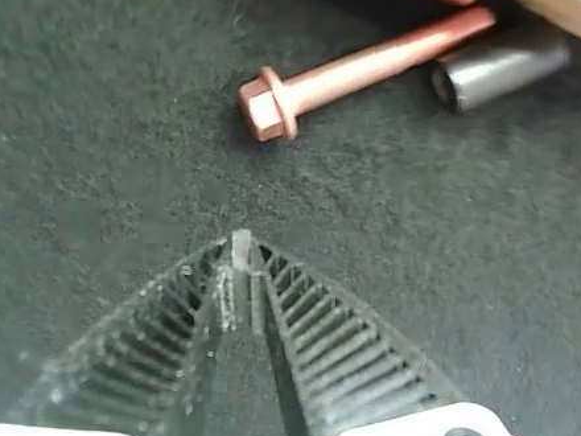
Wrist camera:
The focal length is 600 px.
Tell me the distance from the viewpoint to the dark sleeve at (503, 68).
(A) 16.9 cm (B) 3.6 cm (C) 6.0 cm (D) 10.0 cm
A
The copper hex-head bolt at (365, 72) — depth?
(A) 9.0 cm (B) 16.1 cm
B
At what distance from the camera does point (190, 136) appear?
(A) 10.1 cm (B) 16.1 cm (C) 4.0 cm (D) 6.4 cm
B
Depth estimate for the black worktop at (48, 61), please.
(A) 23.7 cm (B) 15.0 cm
B
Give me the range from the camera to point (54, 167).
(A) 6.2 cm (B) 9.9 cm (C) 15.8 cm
C
